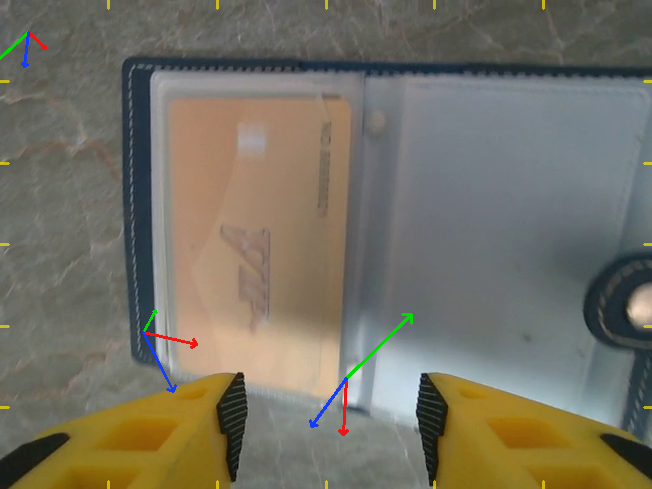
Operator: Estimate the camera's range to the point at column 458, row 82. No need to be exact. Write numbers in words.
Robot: Ten centimetres.
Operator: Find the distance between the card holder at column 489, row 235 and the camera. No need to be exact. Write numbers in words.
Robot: Ten centimetres.
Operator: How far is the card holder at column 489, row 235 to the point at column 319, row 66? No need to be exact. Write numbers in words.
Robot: Six centimetres.
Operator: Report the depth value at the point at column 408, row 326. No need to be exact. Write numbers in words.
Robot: Eleven centimetres.
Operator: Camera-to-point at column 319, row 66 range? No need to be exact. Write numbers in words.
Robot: Eleven centimetres.
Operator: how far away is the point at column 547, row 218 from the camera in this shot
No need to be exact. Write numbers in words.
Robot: Nine centimetres.
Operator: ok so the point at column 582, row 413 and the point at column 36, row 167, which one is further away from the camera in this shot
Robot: The point at column 36, row 167.
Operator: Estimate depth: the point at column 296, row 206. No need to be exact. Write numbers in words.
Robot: Eleven centimetres.
